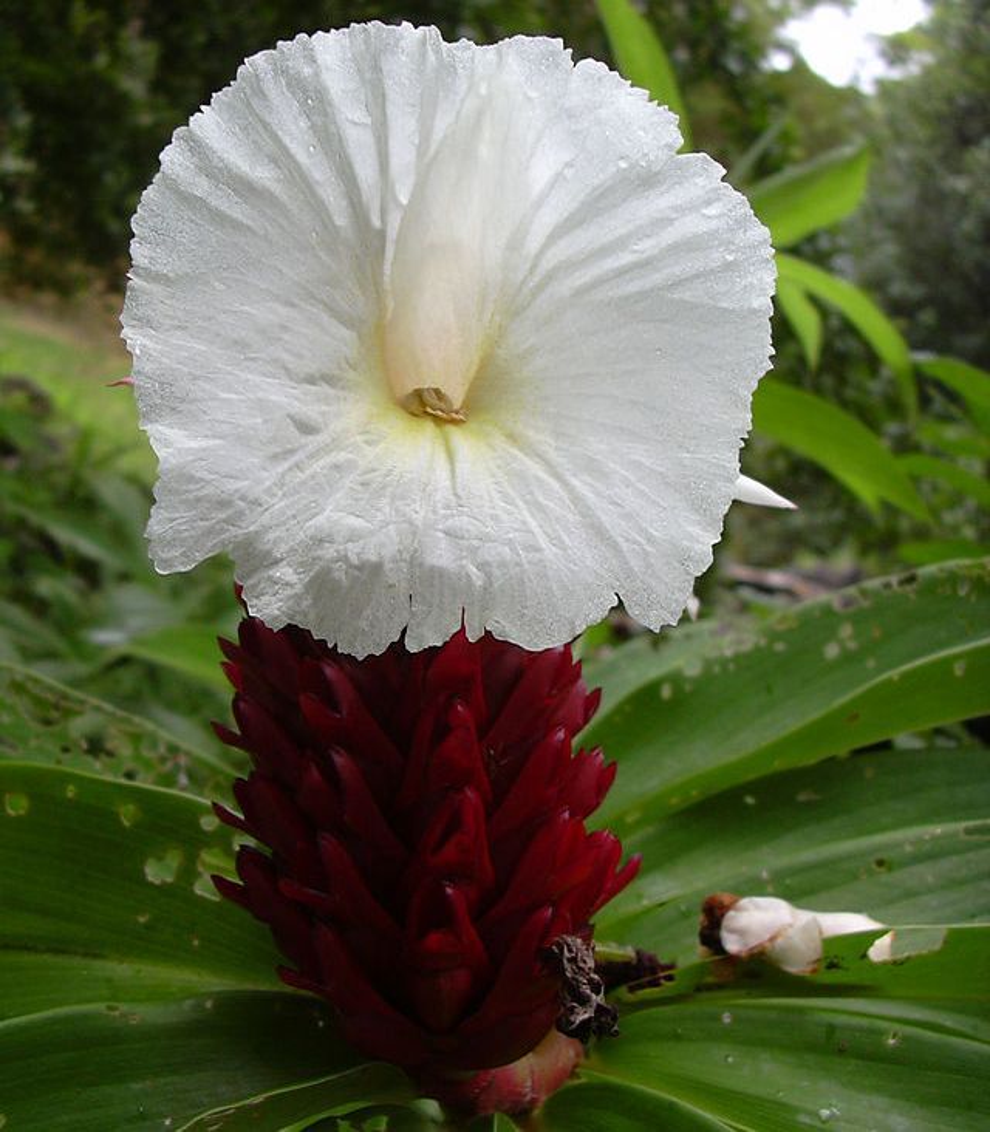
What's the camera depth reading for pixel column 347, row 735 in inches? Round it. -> 11 inches
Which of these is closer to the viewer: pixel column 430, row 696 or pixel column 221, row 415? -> pixel column 221, row 415
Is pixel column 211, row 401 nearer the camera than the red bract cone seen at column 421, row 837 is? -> yes
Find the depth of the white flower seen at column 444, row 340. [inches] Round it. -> 10 inches
